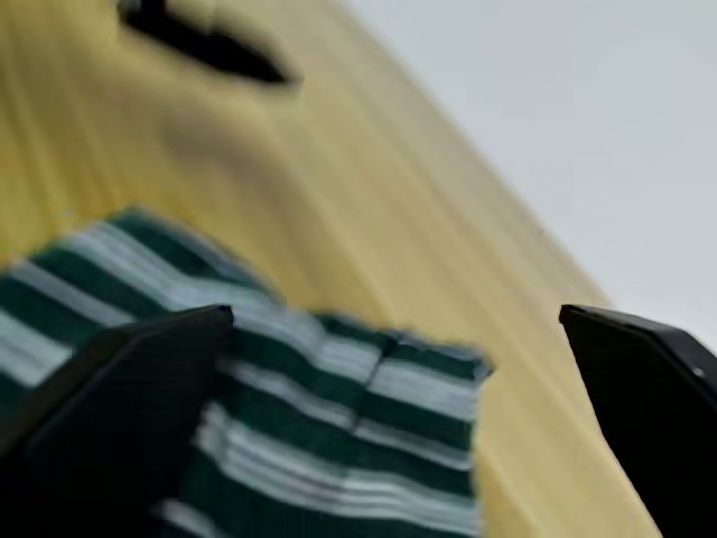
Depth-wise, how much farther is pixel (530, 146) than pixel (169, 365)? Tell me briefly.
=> Pixel (530, 146) is farther by 0.506 m.
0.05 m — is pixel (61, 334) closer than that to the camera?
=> nope
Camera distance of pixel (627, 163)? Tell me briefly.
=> Around 0.504 m.
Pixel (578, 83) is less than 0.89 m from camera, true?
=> yep
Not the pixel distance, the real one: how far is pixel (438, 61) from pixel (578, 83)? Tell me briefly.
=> 0.237 m
